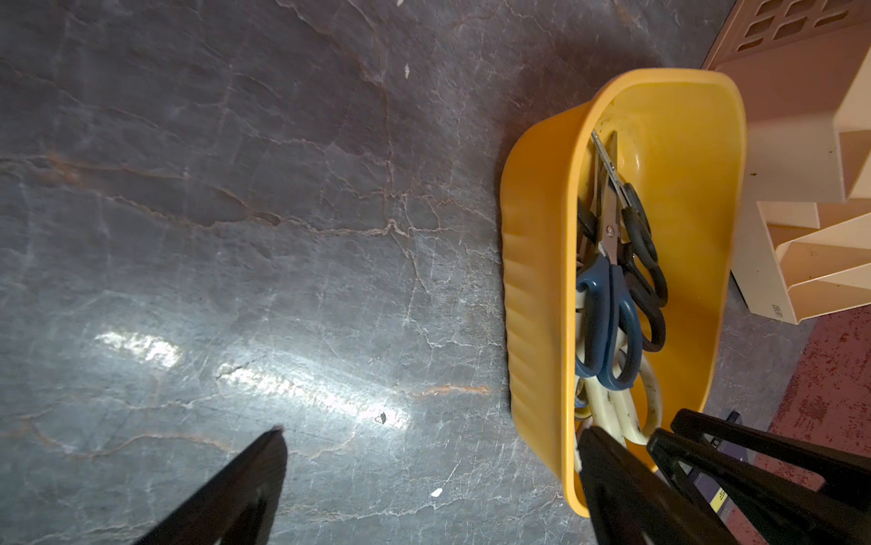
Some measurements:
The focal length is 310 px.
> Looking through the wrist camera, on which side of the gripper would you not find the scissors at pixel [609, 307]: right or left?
left
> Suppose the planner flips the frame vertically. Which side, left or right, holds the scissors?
right
